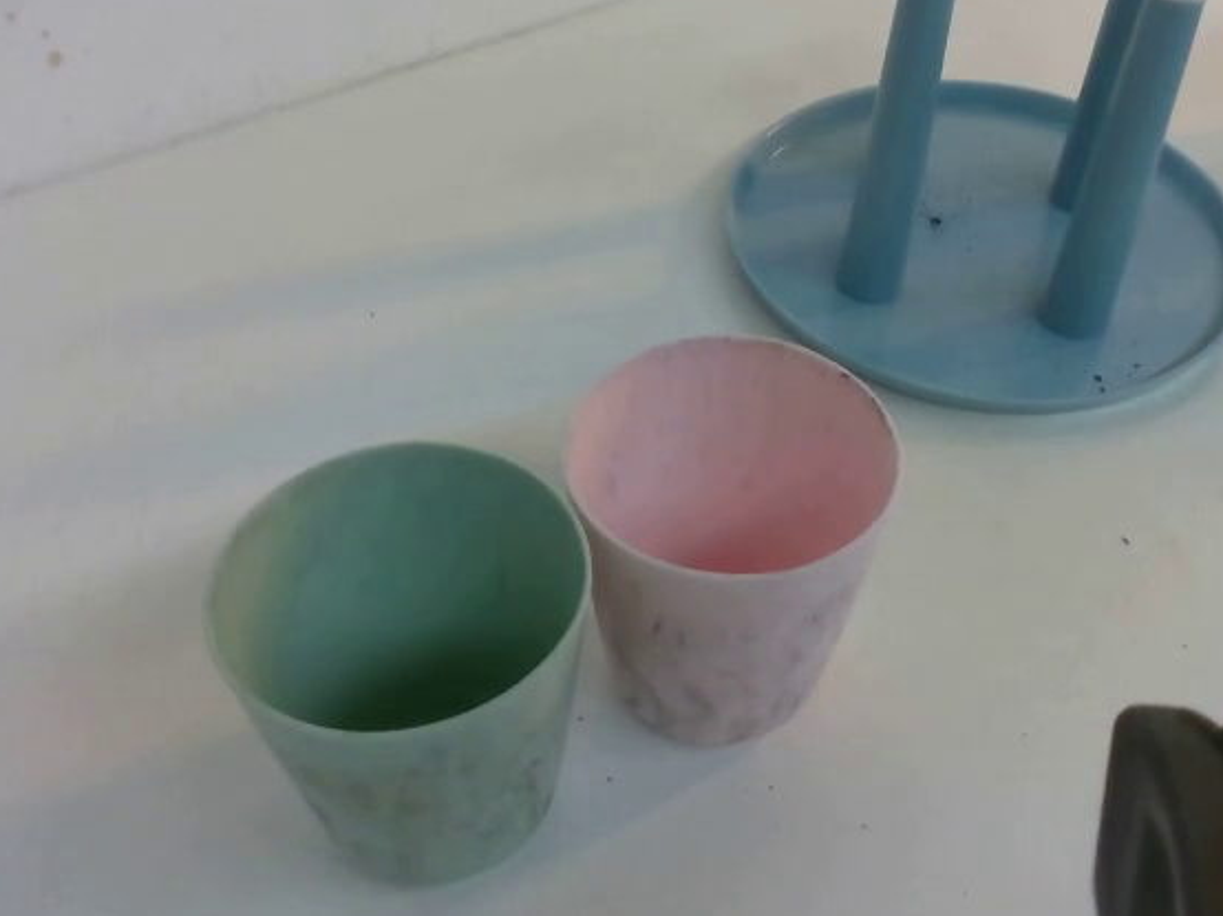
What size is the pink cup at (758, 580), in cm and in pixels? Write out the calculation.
True span ≈ 10.1 cm
Edge pixels: (703, 338), (790, 717)
Apparent span = √((790 − 703)² + (717 − 338)²) = 389 px
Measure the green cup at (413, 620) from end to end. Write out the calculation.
True span ≈ 10.2 cm
Edge pixels: (312, 468), (544, 815)
Apparent span = √((544 − 312)² + (815 − 468)²) = 417 px
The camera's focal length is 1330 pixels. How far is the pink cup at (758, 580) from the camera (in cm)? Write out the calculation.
Distance = focal length × true span ÷ apparent span = 1330 × 10.1 ÷ 389 = 34.5 cm
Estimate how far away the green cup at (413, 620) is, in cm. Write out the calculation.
Distance = focal length × true span ÷ apparent span = 1330 × 10.2 ÷ 417 = 32.5 cm
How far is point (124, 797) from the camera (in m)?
0.335
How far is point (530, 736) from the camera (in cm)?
28.9
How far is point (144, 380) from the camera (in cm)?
43.4
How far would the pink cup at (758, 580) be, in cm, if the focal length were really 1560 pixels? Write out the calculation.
Distance = focal length × true span ÷ apparent span = 1560 × 10.1 ÷ 389 = 40.5 cm
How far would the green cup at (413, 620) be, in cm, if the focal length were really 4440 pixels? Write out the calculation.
Distance = focal length × true span ÷ apparent span = 4440 × 10.2 ÷ 417 = 108.6 cm
